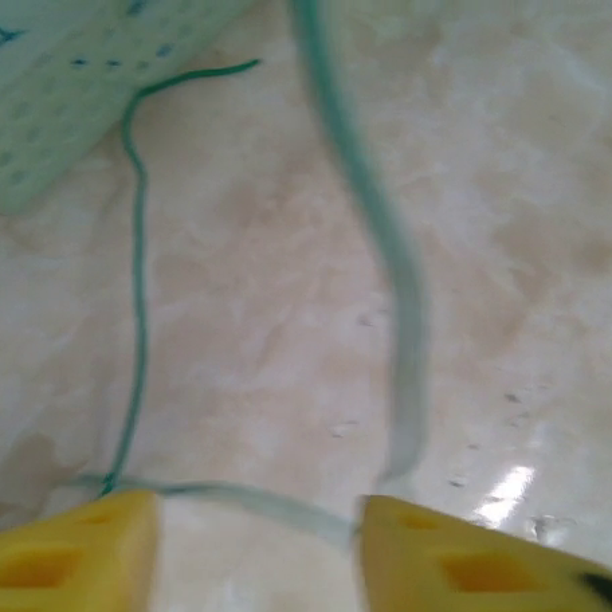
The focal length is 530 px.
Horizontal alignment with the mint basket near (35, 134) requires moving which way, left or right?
My answer: left.
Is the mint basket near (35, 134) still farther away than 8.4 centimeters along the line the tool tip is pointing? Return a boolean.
True
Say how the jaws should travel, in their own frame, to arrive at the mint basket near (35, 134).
It's 8.8 centimeters left, 4.9 centimeters up and 14.8 centimeters forward in the gripper's frame.
